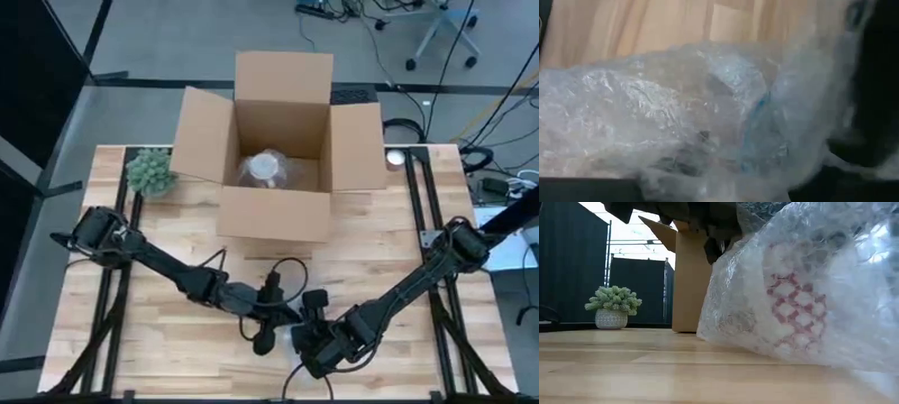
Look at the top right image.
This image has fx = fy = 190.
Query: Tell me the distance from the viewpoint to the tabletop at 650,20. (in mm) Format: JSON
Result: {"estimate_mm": 195}
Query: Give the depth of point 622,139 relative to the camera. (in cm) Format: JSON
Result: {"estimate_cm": 15.9}
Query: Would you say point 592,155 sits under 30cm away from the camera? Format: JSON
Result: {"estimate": true}
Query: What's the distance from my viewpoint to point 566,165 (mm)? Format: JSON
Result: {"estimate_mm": 152}
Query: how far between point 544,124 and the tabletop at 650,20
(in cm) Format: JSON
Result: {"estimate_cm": 12.8}
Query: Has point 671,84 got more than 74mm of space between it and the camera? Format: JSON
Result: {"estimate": true}
